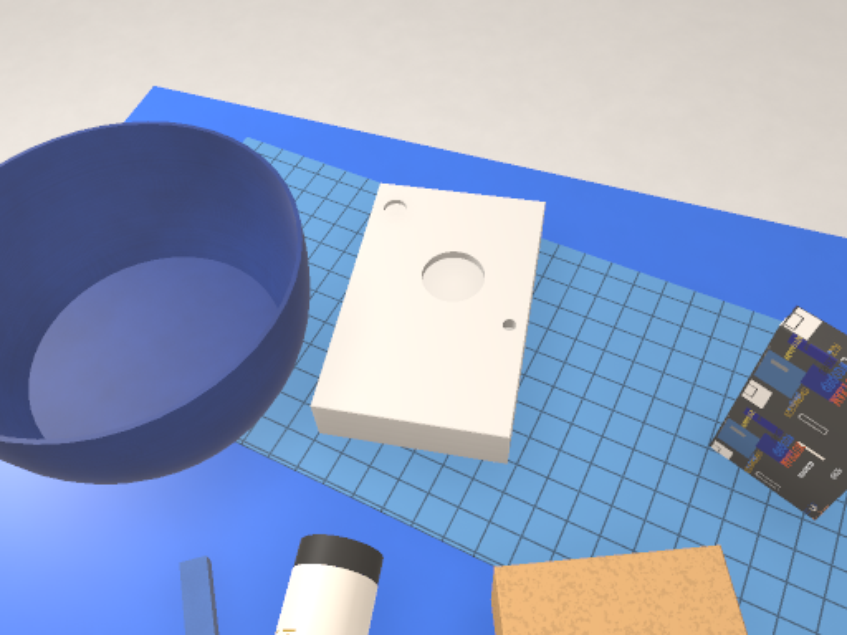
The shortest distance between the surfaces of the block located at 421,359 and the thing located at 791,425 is 11.3 cm.
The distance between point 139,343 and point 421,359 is 19.0 cm.
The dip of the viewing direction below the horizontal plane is 55°.
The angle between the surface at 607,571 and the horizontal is 0°.
